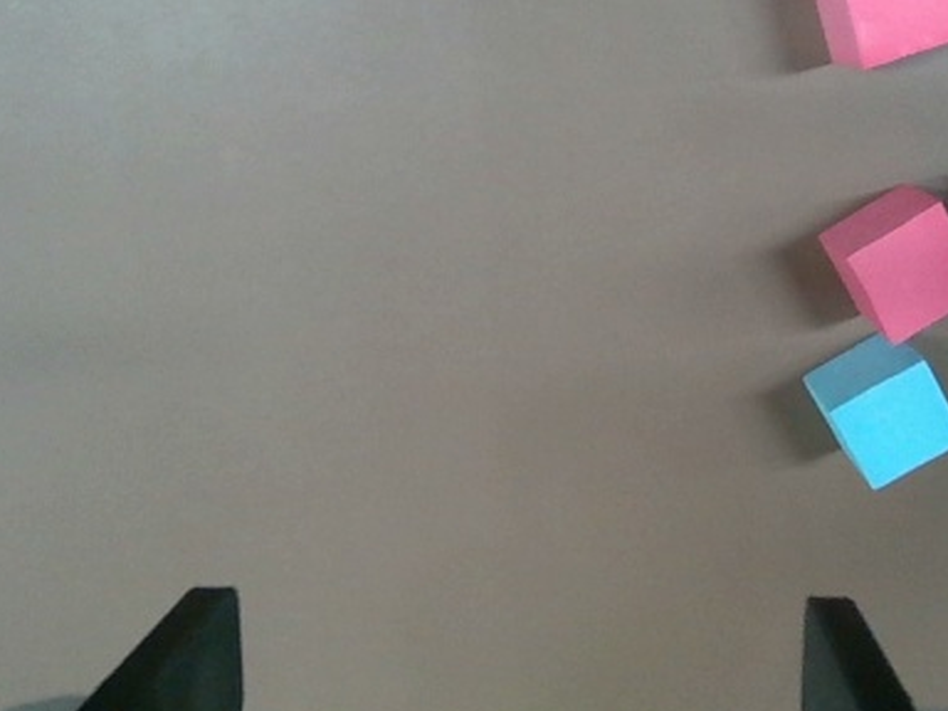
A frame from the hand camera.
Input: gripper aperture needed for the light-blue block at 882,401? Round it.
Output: 6 cm
